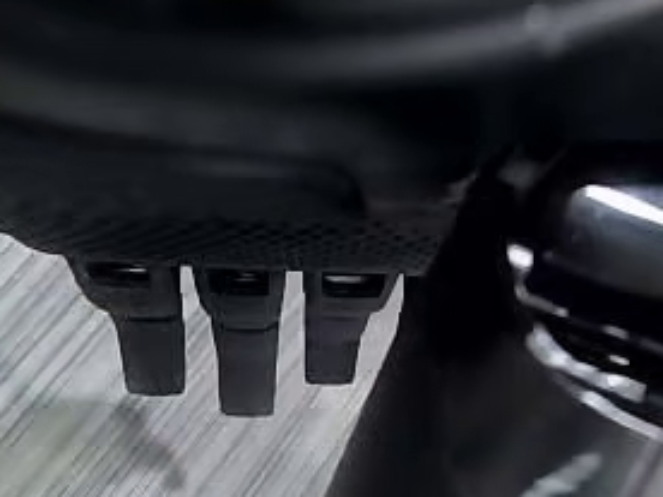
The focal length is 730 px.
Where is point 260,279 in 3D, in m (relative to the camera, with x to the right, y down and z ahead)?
(-0.012, 0.006, 0.125)

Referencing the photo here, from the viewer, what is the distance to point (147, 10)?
0.06 meters

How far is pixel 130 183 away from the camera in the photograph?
0.07m

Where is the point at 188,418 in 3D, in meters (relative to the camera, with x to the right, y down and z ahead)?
(-0.129, 0.154, 0.645)

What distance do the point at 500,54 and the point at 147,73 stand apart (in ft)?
0.08

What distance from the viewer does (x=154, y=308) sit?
14.6 cm

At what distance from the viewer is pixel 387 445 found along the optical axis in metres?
0.06

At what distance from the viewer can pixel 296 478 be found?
0.68 meters

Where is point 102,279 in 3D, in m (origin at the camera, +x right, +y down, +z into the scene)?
(-0.037, 0.005, 0.120)

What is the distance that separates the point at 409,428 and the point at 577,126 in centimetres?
2.7

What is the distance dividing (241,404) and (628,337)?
0.15 meters

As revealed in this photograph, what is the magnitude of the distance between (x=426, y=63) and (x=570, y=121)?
12 millimetres

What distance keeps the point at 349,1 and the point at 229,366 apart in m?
0.14

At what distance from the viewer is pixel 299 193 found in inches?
2.61

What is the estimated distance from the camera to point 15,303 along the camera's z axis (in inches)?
23.81

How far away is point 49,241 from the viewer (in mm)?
88

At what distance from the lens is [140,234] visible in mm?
82

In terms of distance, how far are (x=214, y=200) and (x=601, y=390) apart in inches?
1.51
